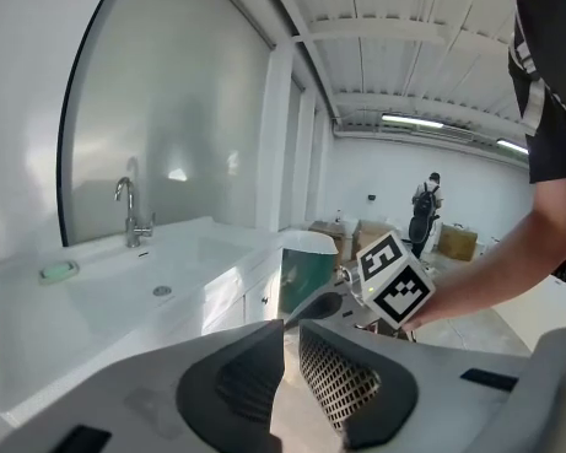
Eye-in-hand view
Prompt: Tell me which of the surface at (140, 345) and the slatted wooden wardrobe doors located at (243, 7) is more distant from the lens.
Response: slatted wooden wardrobe doors not found

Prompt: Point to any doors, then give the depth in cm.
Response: (255, 305), 68.7 centimetres

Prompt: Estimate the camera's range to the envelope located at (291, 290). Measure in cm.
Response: envelope not found

